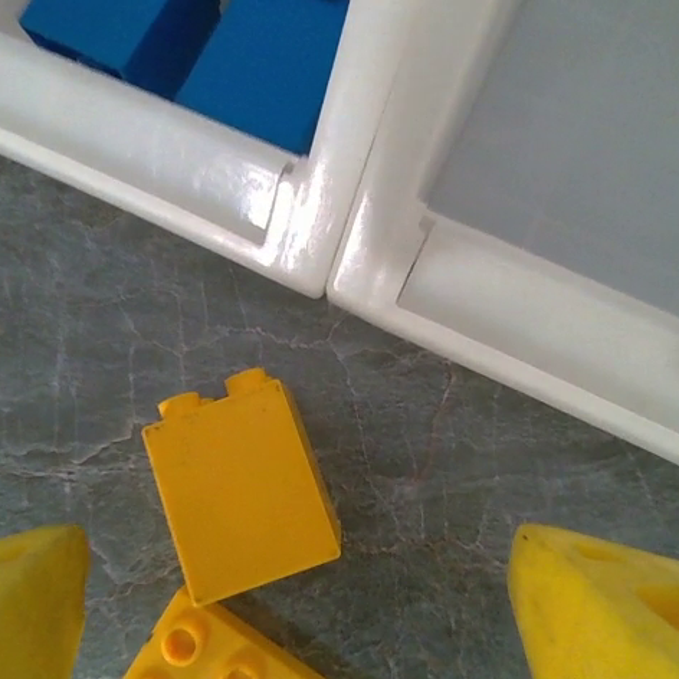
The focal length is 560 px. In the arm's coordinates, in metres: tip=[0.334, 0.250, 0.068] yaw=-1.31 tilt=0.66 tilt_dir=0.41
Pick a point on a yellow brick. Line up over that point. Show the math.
Yellow brick: at (242, 497)
Going straight down, the gripper lands at: (311, 535)
Offset right in the picture ≈ -0.015 m
Offset up in the picture ≈ 0.007 m
Picture right, in the arm's axes = (cos(yaw), sin(yaw)) = (cos(-1.31), sin(-1.31)) = (0.258, -0.966)
Picture up, in the arm's axes = (-sin(yaw), cos(yaw)) = (0.966, 0.258)
Move = offset right · picture right + offset up · picture up = -0.015 · (0.258, -0.966) + 0.007 · (0.966, 0.258) = (0.003, 0.016) m
New position = tip + move = (0.334, 0.250) + (0.003, 0.016) = (0.337, 0.266) m
Distance to move = √(0.003² + 0.016²) = 0.016 m
Already lined up (within 0.02 m)? 0.016 < 0.02, so yes
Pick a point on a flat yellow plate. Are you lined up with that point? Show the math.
Flat yellow plate: at (209, 655)
Going straight down, the gripper lands at: (311, 535)
Offset right in the picture ≈ -0.027 m
Offset up in the picture ≈ -0.030 m
Picture right, in the arm's axes = (cos(yaw), sin(yaw)) = (cos(-1.31), sin(-1.31)) = (0.258, -0.966)
Picture up, in the arm's axes = (-sin(yaw), cos(yaw)) = (0.966, 0.258)
Move = offset right · picture right + offset up · picture up = -0.027 · (0.258, -0.966) + (-0.030) · (0.966, 0.258) = (-0.036, 0.018) m
New position = tip + move = (0.334, 0.250) + (-0.036, 0.018) = (0.298, 0.268) m
Distance to move = √((-0.036)² + 0.018²) = 0.040 m
Lined up (within 0.02 m)? 0.040 ≥ 0.02, so no
